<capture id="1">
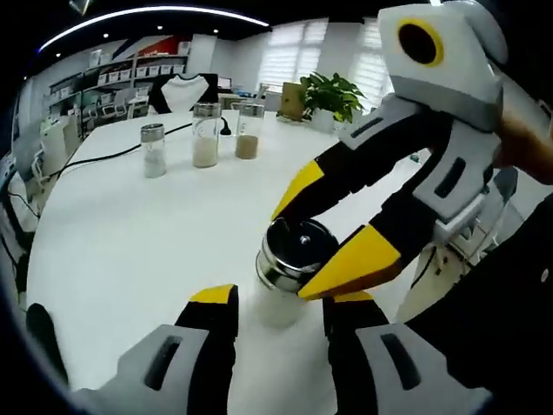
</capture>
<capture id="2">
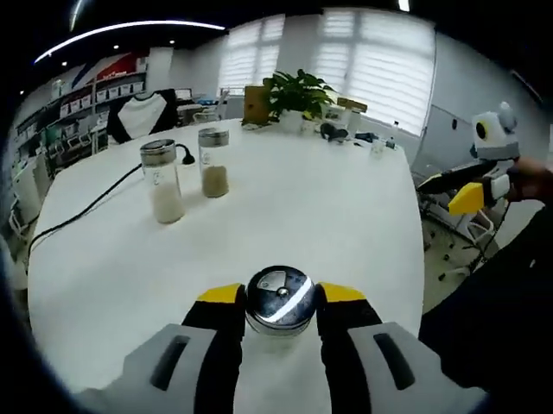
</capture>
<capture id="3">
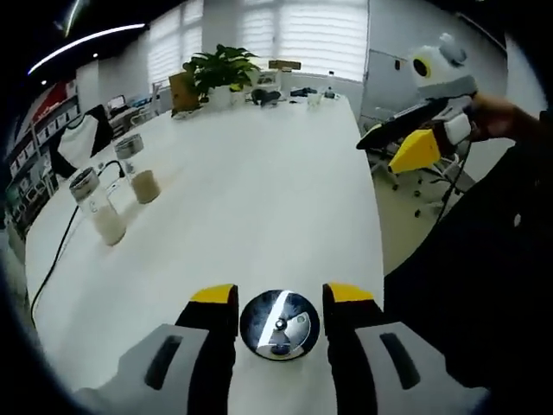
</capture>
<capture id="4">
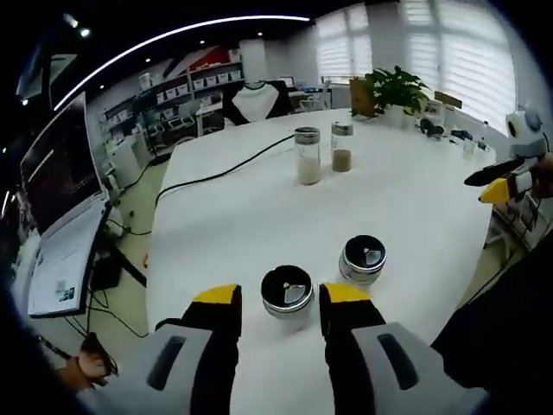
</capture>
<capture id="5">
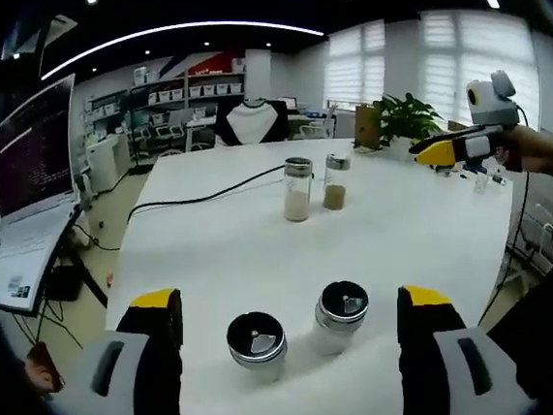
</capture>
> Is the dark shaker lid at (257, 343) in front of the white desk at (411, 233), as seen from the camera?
yes
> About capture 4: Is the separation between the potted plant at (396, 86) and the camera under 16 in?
no
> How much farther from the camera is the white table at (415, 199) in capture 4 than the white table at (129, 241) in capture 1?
7 in
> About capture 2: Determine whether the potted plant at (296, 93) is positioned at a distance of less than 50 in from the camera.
yes
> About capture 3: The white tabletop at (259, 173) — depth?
13 in
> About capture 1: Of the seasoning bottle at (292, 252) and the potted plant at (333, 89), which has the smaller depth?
the seasoning bottle
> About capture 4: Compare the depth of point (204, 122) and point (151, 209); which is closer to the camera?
point (151, 209)
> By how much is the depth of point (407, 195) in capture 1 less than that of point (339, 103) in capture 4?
91 in
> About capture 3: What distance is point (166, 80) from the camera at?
91 in
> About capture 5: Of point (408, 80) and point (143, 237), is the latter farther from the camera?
no
